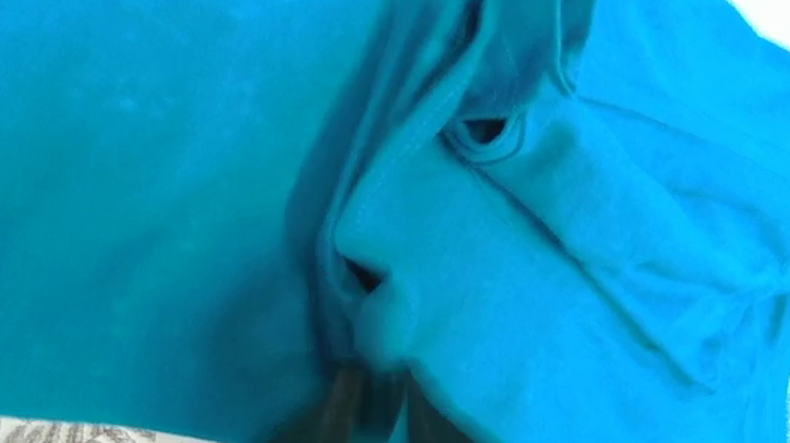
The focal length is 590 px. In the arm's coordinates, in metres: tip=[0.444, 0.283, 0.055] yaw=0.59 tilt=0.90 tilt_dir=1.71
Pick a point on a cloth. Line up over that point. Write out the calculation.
Cloth: pixel (159, 147)
Spot straight below the gripper: (346, 359)
Offset right in the image ≈ -0.047 m
Offset up in the image ≈ 0.056 m
Image right, in the arm's axes = (cos(yaw), sin(yaw)) = (cos(0.59), sin(0.59)) = (0.831, 0.556)
Image up, in the arm's axes = (-sin(yaw), cos(yaw)) = (-0.556, 0.831)
Move = offset right × image right + offset up × image up = -0.047 × (0.831, 0.556) + 0.056 × (-0.556, 0.831) = (-0.070, 0.020) m
New position = tip + move = (0.444, 0.283) + (-0.070, 0.020) = (0.374, 0.303) m
Length of the move = √((-0.070)² + 0.020²) = 0.073 m
Lined up before the move (within 0.02 m)? 0.073 ≥ 0.02, so no
